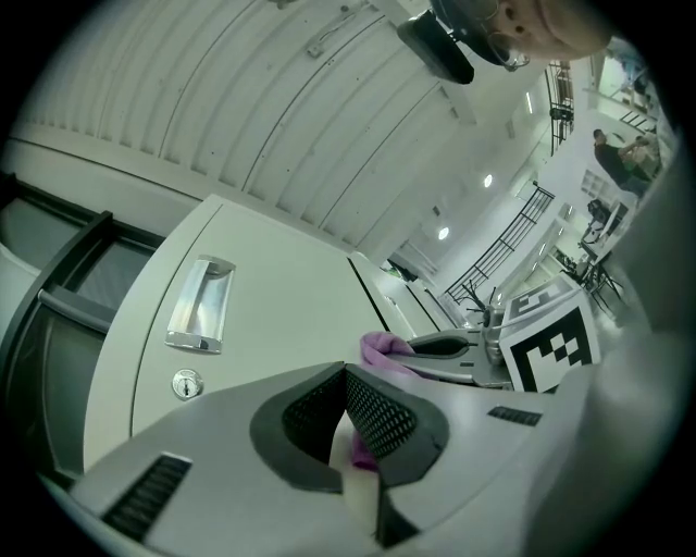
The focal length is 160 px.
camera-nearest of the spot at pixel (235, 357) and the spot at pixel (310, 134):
The spot at pixel (235, 357)
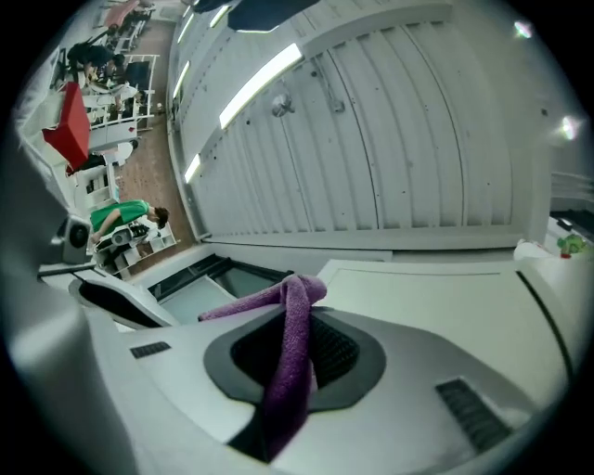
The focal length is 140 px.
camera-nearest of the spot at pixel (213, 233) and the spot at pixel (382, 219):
The spot at pixel (382, 219)
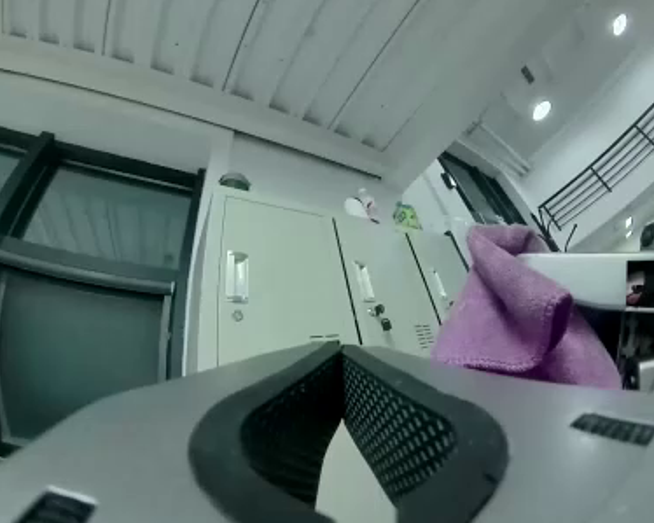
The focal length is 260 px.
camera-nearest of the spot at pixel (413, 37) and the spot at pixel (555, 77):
The spot at pixel (413, 37)
